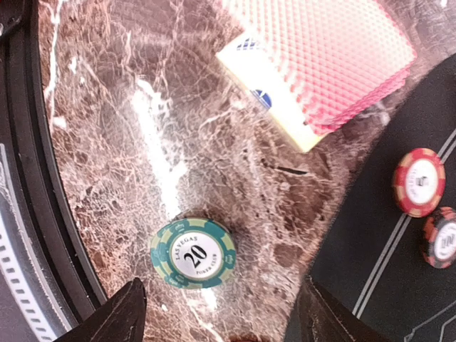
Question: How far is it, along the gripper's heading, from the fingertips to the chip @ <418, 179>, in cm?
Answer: 3.5cm.

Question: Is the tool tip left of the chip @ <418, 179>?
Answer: Yes.

